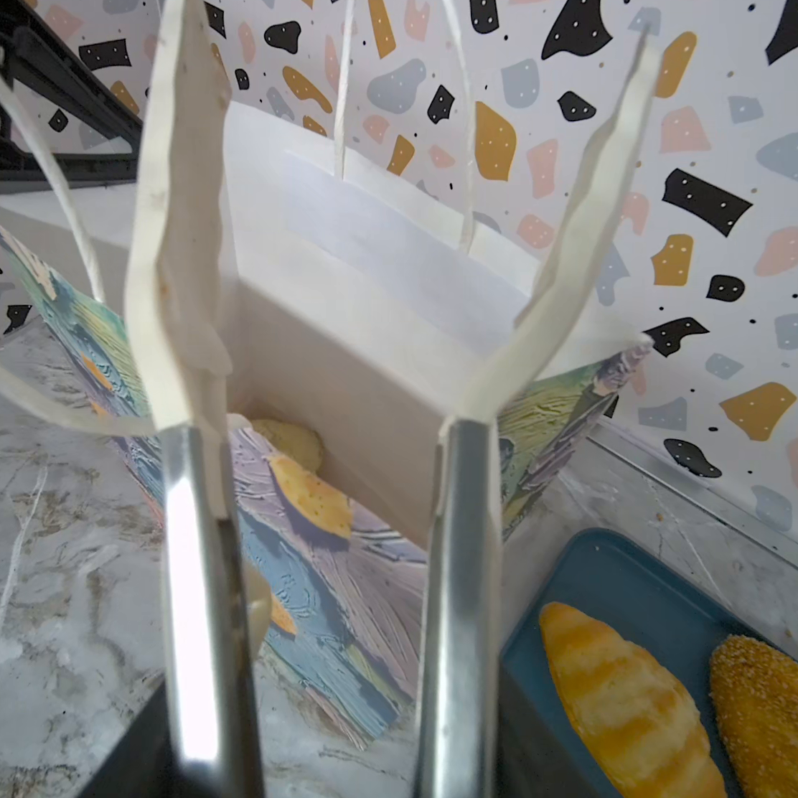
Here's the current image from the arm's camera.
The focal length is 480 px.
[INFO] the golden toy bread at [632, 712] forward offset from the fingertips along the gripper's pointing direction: 10.3 cm
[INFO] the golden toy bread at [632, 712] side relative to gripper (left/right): Right
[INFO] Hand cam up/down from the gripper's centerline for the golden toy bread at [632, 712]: Down
